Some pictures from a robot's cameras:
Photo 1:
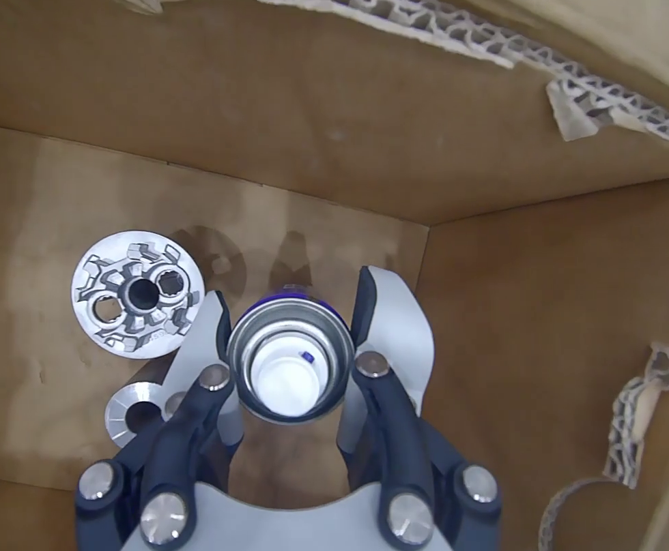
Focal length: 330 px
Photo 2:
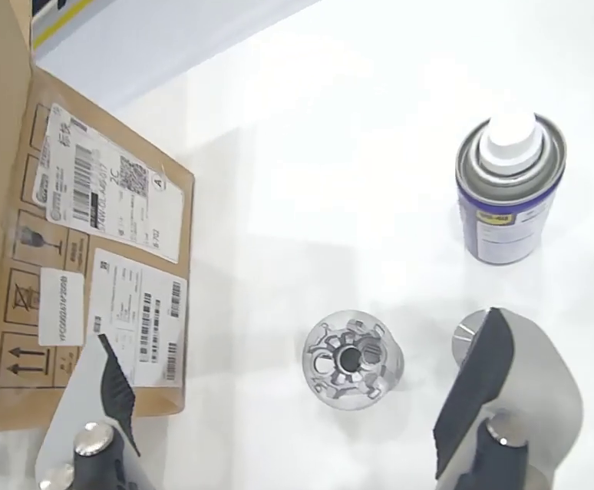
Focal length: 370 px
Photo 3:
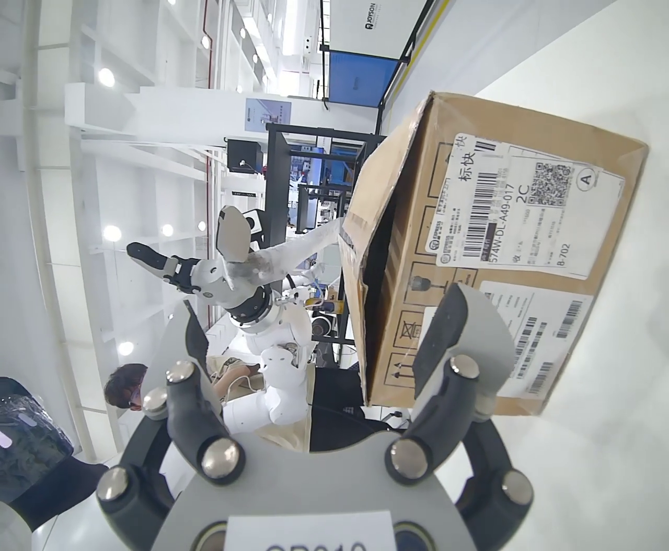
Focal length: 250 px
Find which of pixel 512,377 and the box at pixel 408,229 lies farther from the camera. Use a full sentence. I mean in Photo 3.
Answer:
From the camera's viewpoint, the farther of pixel 512,377 and the box at pixel 408,229 is pixel 512,377.
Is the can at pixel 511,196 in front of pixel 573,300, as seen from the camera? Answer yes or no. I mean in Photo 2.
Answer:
yes
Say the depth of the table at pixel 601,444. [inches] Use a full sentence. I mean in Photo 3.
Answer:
The distance from the camera to the table at pixel 601,444 is 6.7 inches.
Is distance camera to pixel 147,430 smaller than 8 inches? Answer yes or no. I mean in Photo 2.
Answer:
no
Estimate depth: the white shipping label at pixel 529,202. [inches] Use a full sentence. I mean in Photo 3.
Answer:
The white shipping label at pixel 529,202 has a depth from the camera of 6.5 inches.
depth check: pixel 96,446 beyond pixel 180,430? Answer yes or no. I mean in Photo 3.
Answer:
yes
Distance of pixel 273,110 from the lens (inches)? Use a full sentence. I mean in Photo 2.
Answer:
Looking through the camera, pixel 273,110 is about 14.4 inches away.
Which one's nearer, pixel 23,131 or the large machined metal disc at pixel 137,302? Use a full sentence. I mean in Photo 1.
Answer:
Between pixel 23,131 and the large machined metal disc at pixel 137,302, the one more in the foreground is the large machined metal disc at pixel 137,302.
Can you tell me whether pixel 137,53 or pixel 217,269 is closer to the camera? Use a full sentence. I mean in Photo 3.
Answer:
Of pixel 137,53 and pixel 217,269, the lower depth value goes to pixel 217,269.
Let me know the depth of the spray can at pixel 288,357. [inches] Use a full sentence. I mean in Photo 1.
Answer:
The spray can at pixel 288,357 sits 3.7 inches from the camera.
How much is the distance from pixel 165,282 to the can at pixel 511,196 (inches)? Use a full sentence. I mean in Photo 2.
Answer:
The distance from pixel 165,282 to the can at pixel 511,196 is 11.1 inches.
